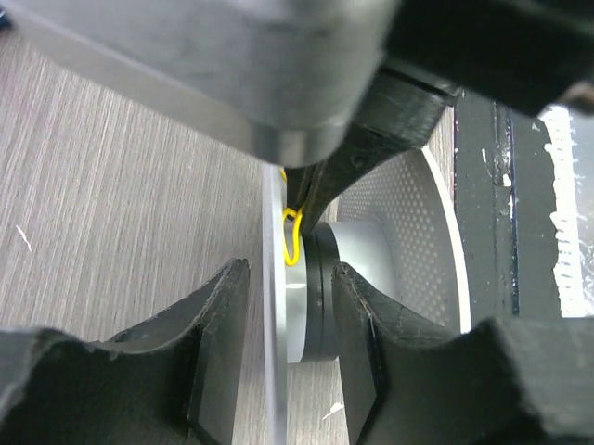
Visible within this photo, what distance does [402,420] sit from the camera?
0.06 meters

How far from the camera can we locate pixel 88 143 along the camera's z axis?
1.060ft

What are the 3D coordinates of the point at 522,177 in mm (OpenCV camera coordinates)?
(224, -47, 361)

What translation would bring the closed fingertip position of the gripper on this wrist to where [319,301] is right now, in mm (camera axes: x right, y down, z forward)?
(14, 21, 35)

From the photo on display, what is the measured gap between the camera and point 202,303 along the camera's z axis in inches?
3.80

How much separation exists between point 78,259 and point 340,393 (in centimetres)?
24.4

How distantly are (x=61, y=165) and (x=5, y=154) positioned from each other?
48 millimetres

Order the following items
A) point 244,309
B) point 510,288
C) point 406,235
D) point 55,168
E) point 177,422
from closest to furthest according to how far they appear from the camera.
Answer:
1. point 177,422
2. point 244,309
3. point 406,235
4. point 55,168
5. point 510,288

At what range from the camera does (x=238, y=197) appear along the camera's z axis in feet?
1.07

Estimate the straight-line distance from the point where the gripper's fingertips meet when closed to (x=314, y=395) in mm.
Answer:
191

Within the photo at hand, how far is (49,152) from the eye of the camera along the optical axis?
0.32 meters

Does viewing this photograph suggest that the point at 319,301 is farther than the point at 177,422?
Yes

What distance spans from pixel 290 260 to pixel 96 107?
270 mm

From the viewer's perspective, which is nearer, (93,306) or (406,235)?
(406,235)

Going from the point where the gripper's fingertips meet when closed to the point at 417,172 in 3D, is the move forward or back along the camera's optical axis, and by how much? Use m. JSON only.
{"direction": "forward", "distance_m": 0.020}

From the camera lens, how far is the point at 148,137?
0.33m

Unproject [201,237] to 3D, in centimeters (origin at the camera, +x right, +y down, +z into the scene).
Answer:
(-8.3, 1.2, 31.5)

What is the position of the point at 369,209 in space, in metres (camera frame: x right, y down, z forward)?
(0.045, -0.009, 0.227)

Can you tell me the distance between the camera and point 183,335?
7.3 cm

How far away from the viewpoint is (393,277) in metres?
0.19

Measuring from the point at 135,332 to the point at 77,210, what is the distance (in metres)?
0.28

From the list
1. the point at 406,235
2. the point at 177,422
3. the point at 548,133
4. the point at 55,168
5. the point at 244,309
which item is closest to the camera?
the point at 177,422

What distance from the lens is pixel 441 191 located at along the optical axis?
0.15 metres

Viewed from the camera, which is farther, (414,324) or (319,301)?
(319,301)

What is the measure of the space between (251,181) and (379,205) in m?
0.15

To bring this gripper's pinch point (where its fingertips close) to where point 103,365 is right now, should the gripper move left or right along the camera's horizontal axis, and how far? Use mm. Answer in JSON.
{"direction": "left", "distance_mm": 19}

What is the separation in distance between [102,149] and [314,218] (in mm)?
246
